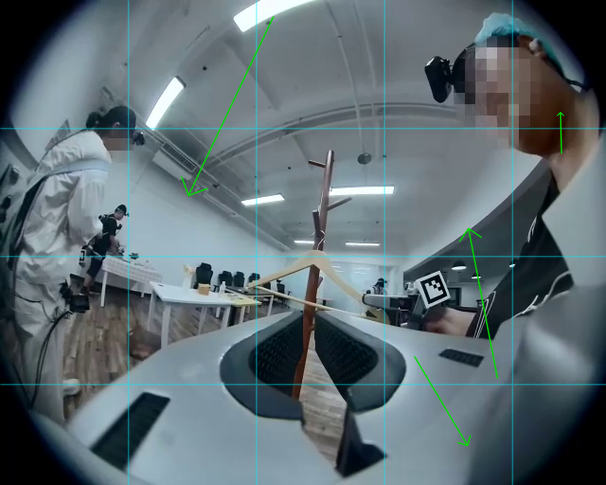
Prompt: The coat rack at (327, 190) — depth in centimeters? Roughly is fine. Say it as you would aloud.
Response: Fifty-one centimetres

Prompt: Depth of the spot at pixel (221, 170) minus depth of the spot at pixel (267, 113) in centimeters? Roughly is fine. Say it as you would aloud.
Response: One hundred fifty-five centimetres

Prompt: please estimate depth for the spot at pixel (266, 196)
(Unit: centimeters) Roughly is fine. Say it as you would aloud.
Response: Two hundred ninety-nine centimetres

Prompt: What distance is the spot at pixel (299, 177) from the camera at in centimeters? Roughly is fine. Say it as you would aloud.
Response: Three hundred forty-two centimetres

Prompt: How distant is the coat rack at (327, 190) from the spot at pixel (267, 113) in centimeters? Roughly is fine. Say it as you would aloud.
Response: Two hundred twenty-nine centimetres

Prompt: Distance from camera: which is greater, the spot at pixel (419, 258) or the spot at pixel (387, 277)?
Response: The spot at pixel (387, 277)

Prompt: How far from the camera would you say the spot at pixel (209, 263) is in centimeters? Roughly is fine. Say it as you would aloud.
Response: Three hundred sixty-seven centimetres

